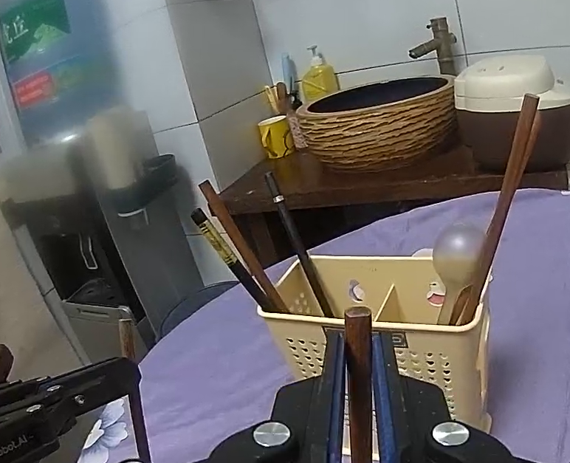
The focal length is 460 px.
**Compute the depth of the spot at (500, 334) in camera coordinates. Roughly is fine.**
Close to 40 centimeters.

